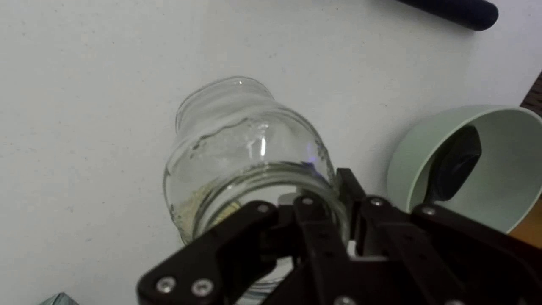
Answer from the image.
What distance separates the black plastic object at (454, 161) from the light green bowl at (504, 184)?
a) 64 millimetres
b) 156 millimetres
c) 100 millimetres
a)

